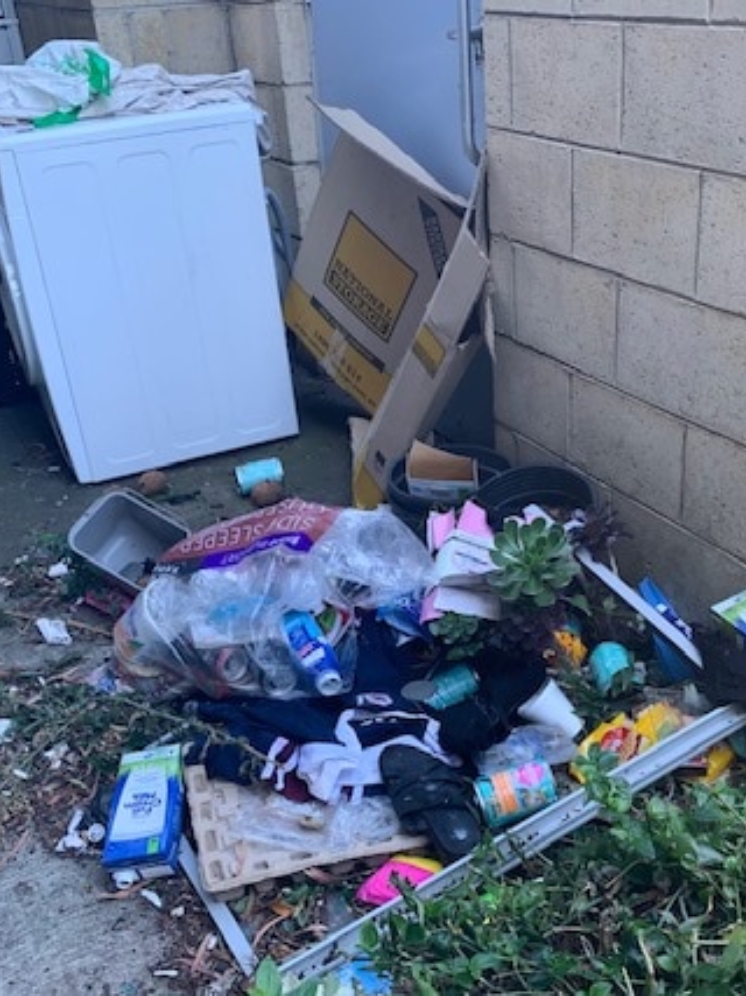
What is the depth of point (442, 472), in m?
2.795
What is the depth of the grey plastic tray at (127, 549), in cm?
302.0
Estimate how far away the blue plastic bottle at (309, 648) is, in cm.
227.3
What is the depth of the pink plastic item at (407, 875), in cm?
191.1
